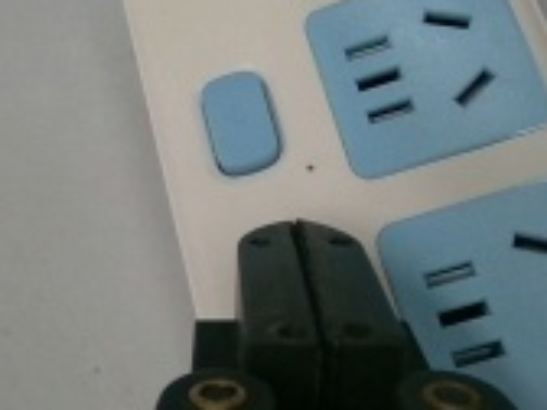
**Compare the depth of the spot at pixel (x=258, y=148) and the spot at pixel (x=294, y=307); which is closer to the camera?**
the spot at pixel (x=294, y=307)

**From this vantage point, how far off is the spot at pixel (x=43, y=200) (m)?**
0.158 metres

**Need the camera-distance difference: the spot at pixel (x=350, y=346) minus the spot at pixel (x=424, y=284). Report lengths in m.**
-0.040 metres

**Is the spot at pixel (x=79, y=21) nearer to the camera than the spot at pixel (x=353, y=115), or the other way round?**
the spot at pixel (x=353, y=115)

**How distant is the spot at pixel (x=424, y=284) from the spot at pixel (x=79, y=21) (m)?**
0.109 metres

